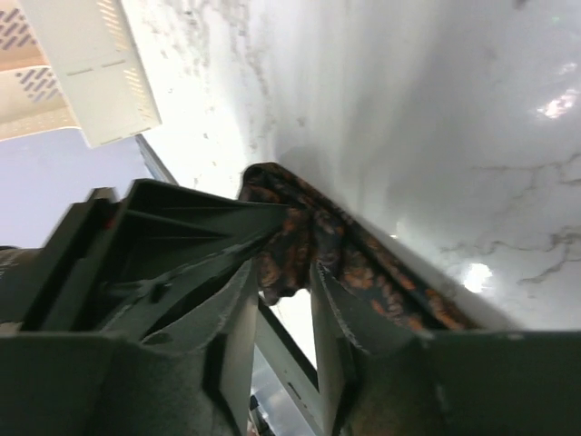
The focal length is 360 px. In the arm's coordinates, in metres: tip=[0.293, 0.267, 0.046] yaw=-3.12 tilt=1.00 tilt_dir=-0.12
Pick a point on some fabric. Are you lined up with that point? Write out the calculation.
Fabric: pixel (318, 232)
Spot straight below the gripper: (335, 241)
Error right in the picture ≈ -0.011 m
Error up in the picture ≈ -0.003 m
Picture right, in the arm's axes = (cos(yaw), sin(yaw)) = (cos(-3.12), sin(-3.12)) = (-1.000, -0.022)
Picture up, in the arm's axes = (-sin(yaw), cos(yaw)) = (0.022, -1.000)
Move = error right * picture right + error up * picture up = -0.011 * (-1.000, -0.022) + (-0.003) * (0.022, -1.000) = (0.011, 0.003) m
Target = tip + move = (0.293, 0.267) + (0.011, 0.003) = (0.304, 0.270) m
Length of the move = sqrt(0.011^2 + 0.003^2) = 0.011 m
Lined up (within 0.02 m)? 0.011 < 0.02, so yes
